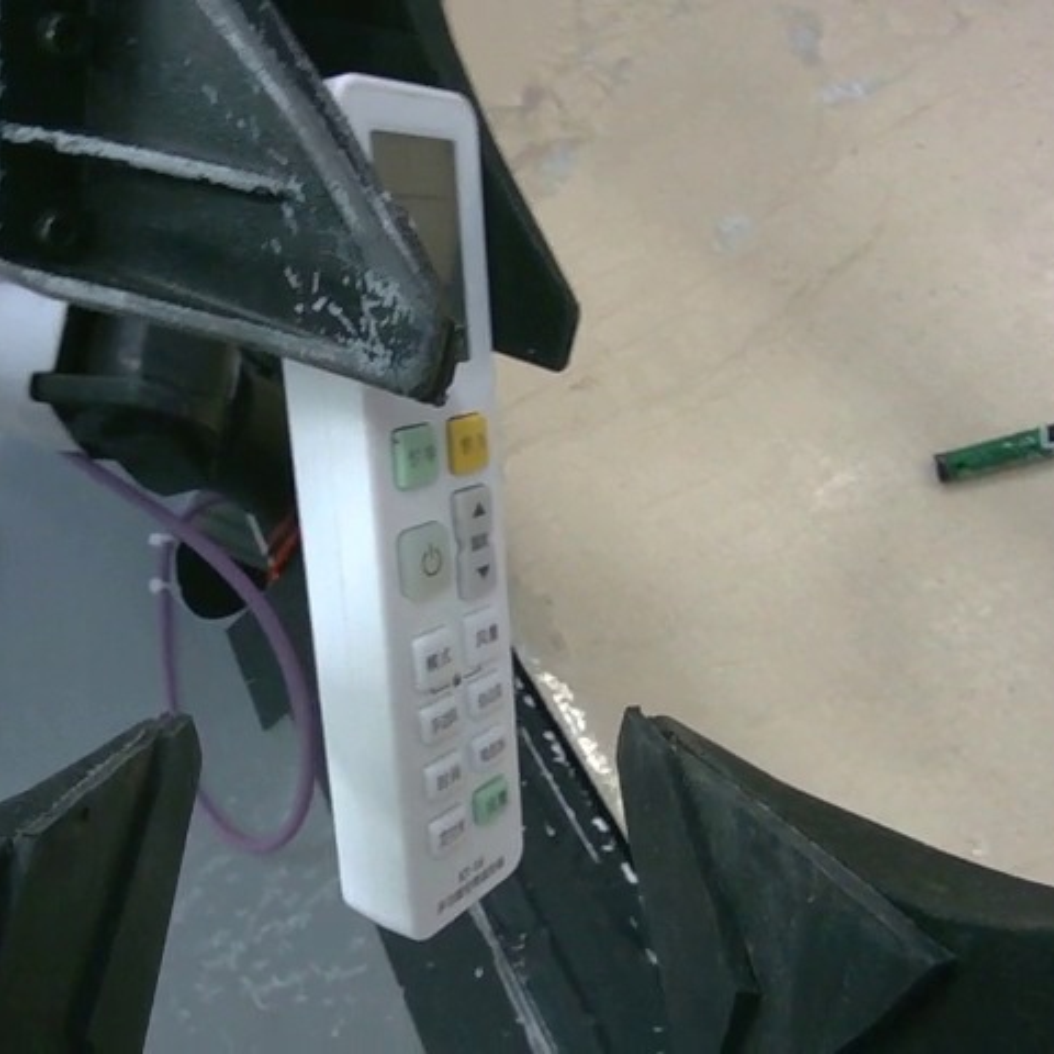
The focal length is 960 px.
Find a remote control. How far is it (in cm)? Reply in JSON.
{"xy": [391, 455], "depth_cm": 15.6}
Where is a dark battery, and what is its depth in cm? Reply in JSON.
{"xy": [1044, 440], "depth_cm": 30.0}
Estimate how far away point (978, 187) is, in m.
0.345
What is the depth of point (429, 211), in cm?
16.1
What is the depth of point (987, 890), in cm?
7.0
